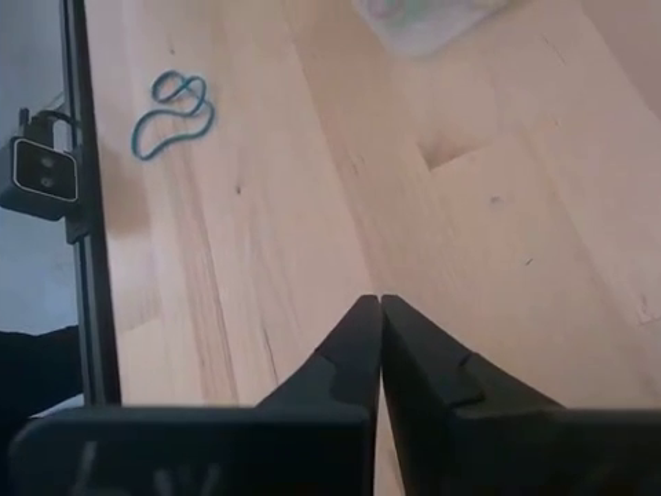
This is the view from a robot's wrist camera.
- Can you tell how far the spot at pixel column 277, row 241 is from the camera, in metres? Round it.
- 0.26 metres.
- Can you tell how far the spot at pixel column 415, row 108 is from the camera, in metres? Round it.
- 0.23 metres.
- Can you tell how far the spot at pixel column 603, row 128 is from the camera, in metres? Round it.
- 0.19 metres.
